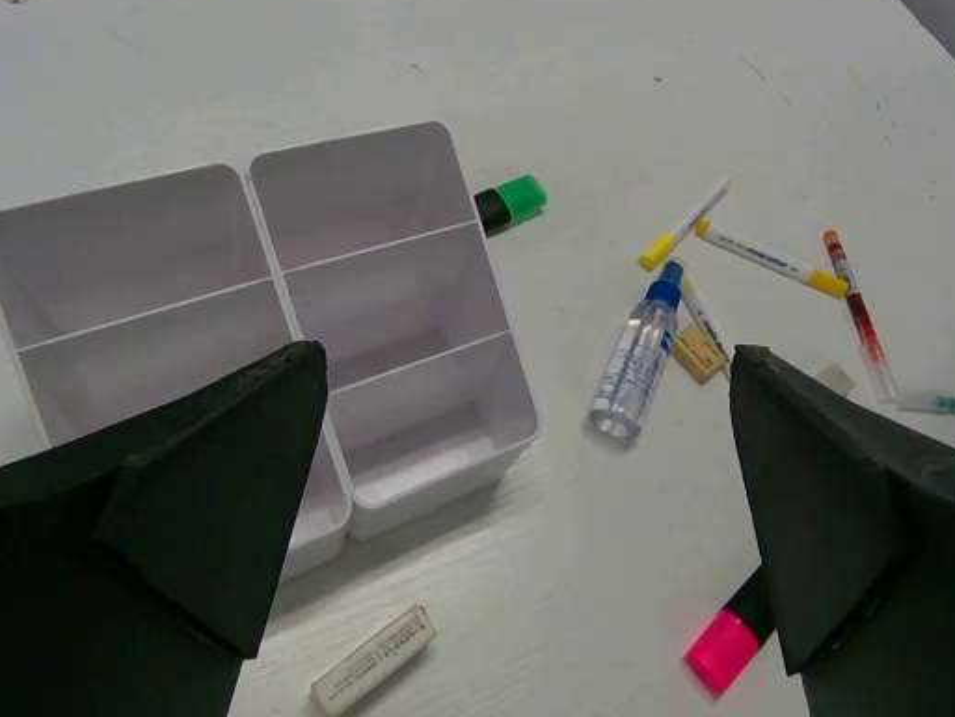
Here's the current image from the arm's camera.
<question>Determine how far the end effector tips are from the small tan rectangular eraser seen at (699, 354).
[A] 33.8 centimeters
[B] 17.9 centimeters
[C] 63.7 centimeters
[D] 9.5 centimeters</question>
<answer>[A]</answer>
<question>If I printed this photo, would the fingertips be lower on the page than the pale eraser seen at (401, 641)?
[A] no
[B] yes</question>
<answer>[A]</answer>
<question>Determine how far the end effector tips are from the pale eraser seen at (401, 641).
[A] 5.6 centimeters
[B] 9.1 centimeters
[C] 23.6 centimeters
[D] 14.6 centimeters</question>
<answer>[C]</answer>
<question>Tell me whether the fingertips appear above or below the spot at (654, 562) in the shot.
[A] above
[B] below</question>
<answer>[A]</answer>
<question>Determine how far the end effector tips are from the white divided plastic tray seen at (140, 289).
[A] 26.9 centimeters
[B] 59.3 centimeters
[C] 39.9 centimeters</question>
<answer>[A]</answer>
